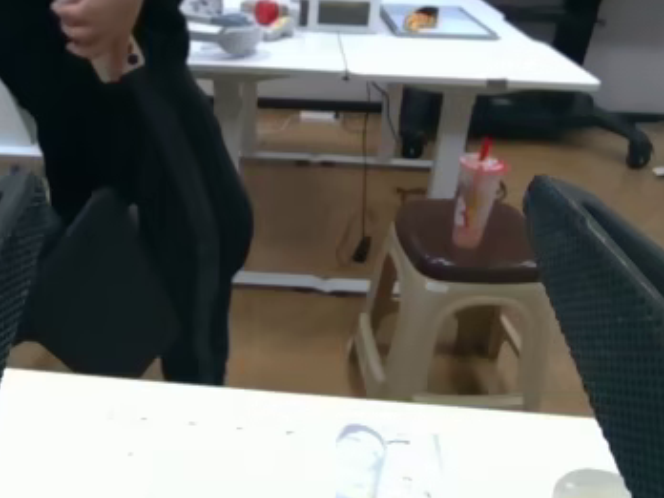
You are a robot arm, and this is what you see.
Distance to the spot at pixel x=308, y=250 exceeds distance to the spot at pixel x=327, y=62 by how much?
~0.59 meters
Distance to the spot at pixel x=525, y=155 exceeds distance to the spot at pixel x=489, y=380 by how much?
~1.28 meters
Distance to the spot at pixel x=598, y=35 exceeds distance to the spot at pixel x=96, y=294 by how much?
~2.18 meters
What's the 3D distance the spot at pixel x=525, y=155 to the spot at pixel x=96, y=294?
~2.38 meters
